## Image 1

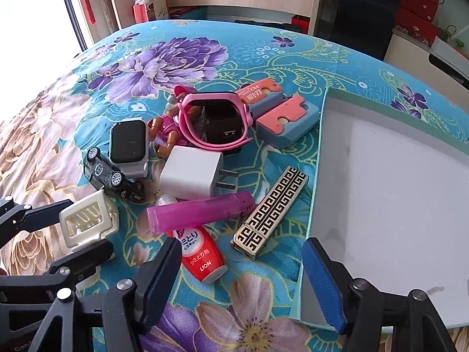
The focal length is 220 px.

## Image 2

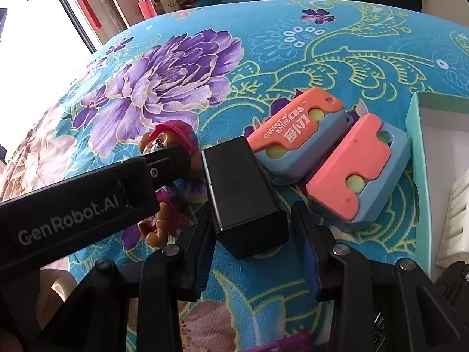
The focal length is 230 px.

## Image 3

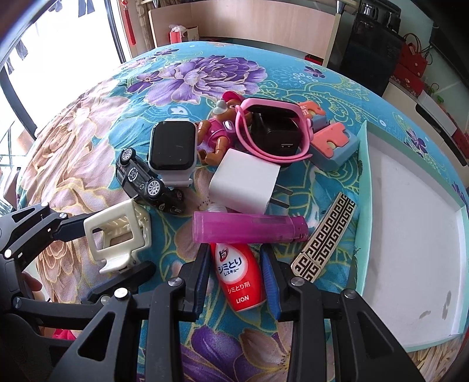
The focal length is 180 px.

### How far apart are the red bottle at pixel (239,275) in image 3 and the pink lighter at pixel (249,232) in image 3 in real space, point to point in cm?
roughly 2.6 centimetres

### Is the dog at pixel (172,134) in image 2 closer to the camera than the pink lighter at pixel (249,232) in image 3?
no

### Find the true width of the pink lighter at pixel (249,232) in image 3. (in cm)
roughly 1.8 centimetres

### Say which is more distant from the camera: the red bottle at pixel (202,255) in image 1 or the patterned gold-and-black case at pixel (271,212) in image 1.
the patterned gold-and-black case

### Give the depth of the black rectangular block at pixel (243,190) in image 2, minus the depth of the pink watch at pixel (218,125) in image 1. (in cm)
-8.1 centimetres

